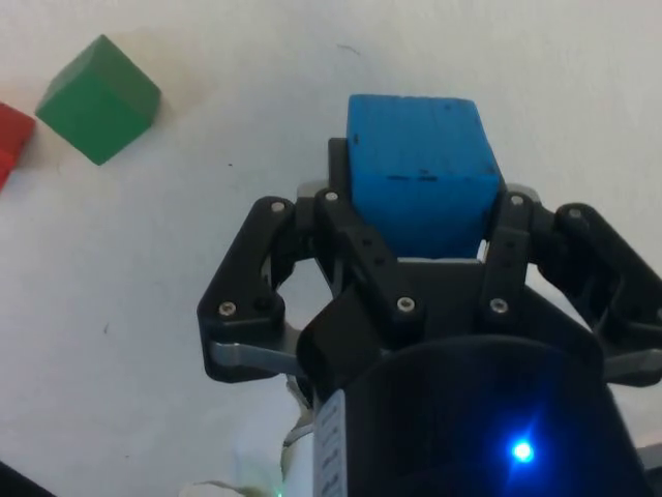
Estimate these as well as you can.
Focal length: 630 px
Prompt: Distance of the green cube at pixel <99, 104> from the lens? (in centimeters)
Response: That's 38.3 centimeters.

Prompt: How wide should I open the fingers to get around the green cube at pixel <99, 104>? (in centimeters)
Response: About 6.7 centimeters across.

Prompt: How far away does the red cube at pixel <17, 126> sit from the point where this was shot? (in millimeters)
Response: 423 millimeters.

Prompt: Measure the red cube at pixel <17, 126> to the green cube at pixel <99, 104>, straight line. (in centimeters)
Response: It comes to 8.1 centimeters.

